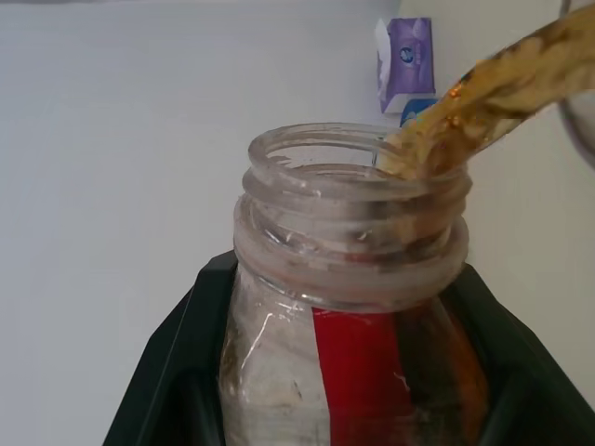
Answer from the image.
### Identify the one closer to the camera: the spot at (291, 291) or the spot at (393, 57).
The spot at (291, 291), by the look of it.

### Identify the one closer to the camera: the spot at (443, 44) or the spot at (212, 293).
The spot at (212, 293), by the look of it.

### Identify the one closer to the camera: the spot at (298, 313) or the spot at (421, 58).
The spot at (298, 313), by the look of it.

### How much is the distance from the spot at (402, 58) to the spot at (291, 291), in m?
roughly 0.588 meters

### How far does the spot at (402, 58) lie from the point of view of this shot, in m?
0.564 meters, roughly.

